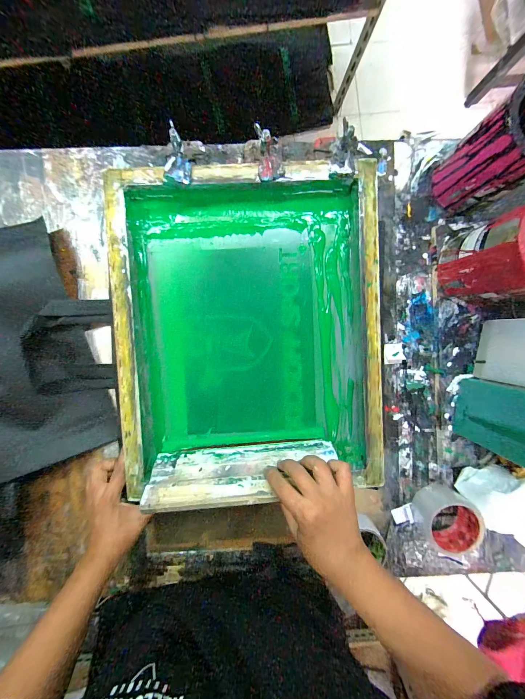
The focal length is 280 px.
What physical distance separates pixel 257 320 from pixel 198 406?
17.6 cm

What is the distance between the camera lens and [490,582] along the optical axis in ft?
4.116

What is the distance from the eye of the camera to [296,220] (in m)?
0.455

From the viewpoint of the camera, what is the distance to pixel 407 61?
1.212 metres

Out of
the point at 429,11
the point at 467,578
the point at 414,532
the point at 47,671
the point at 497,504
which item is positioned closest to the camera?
the point at 47,671

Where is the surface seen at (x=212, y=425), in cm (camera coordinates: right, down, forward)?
(-8.4, 12.8, 47.2)

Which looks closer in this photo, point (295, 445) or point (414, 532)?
point (295, 445)

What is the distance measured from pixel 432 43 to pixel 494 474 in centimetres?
167.8

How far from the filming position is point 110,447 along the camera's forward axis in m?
0.473

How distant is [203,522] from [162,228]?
0.535 m

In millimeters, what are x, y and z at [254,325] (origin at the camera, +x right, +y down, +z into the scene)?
(-14, -41, 469)

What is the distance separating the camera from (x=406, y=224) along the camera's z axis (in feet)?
1.503

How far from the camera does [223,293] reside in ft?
1.533

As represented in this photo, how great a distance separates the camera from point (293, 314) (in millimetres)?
465

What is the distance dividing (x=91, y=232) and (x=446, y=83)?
64.51 inches

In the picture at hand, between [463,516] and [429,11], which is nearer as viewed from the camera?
[463,516]

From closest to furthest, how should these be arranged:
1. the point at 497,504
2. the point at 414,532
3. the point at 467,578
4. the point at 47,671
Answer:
1. the point at 47,671
2. the point at 497,504
3. the point at 414,532
4. the point at 467,578

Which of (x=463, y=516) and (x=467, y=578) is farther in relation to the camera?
(x=467, y=578)

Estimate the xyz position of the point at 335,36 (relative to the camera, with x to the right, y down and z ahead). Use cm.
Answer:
(32.4, -138.6, 123.6)

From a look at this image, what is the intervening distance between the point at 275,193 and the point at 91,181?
0.299 m

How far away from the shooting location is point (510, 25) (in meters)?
1.015

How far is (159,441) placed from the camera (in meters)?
0.459

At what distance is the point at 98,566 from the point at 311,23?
1.388 meters
